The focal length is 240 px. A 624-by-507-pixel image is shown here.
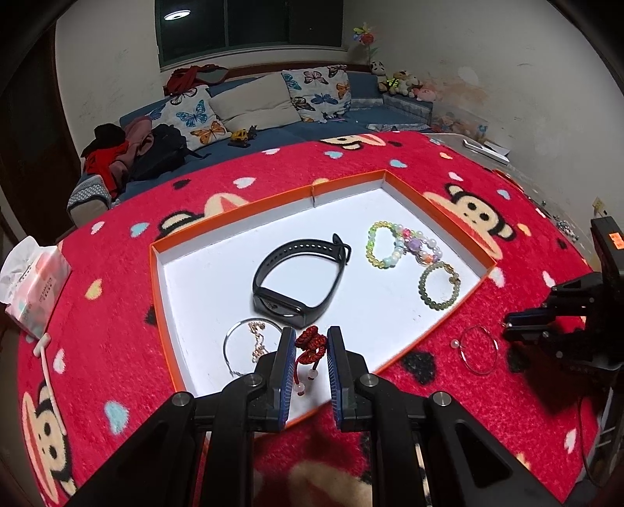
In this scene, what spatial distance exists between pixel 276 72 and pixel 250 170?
166.8 centimetres

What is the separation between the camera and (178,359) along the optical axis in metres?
0.147

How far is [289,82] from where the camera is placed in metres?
1.376

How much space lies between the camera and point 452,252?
0.248 metres

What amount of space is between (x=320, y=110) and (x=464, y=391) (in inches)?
75.49

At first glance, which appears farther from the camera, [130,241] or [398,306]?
[130,241]

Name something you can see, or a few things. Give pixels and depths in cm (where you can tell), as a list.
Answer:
- red knotted cord bracelet (311, 346)
- tissue pack (37, 280)
- black fitness band (298, 278)
- orange tray (434, 212): 25.6 cm
- gold chain (255, 350)

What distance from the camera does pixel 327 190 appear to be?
272mm

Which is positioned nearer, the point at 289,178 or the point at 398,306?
the point at 398,306

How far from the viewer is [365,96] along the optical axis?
1.794 metres

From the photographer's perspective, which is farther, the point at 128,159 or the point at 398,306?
the point at 128,159

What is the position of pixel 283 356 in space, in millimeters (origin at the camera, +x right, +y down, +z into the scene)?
(-12, 34, 93)

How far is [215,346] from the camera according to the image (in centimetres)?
17.0

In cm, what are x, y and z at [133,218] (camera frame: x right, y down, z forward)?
(-26.6, -7.9, 27.8)

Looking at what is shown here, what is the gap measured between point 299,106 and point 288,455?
1.928m

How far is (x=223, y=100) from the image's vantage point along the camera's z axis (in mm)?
1237

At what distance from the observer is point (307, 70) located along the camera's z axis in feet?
4.539

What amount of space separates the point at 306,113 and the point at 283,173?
1.566 meters
